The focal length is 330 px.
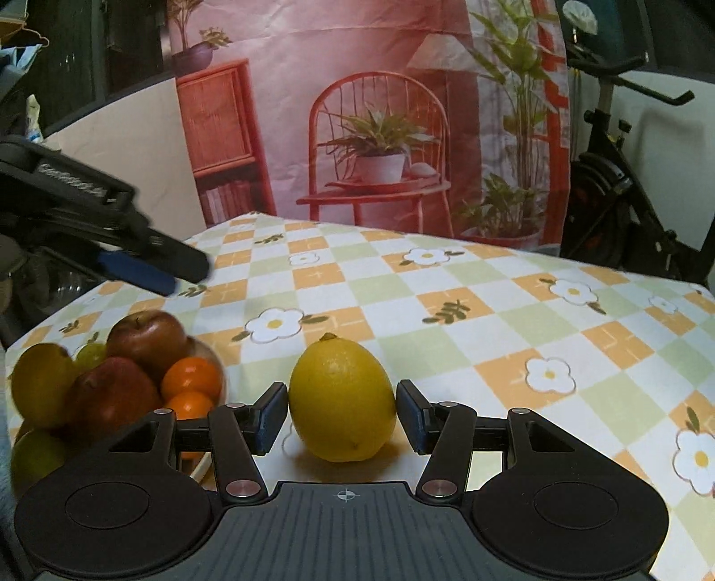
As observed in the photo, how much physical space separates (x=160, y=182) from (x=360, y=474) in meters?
1.26

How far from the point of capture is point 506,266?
1.147 ft

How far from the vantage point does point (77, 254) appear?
17.1 centimetres

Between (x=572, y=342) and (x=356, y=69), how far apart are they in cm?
84.7

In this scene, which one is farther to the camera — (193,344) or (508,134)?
(508,134)

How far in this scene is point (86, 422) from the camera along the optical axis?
0.14 metres

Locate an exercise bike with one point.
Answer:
(626,191)

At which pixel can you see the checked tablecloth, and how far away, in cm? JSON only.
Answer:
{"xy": [447, 322], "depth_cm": 26.9}

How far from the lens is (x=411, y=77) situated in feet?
2.43

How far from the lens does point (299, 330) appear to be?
0.29 meters

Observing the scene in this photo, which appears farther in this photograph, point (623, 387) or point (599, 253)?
point (599, 253)

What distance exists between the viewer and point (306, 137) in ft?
2.64

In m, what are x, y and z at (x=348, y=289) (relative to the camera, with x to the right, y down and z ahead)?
(0.006, -0.023, 0.340)

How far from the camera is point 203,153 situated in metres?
0.77

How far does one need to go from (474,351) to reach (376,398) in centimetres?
13.4

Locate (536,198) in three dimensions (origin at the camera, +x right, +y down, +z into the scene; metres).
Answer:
(0.670, -0.395, 0.962)

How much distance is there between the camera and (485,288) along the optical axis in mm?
310

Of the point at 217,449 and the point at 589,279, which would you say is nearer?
the point at 217,449

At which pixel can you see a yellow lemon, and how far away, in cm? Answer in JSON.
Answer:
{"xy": [341, 397], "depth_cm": 12.4}

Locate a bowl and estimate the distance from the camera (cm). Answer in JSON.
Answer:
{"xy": [209, 357], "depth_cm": 22.3}

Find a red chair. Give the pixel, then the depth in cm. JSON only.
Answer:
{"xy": [372, 198], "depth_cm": 91.9}

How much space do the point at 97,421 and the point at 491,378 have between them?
247mm
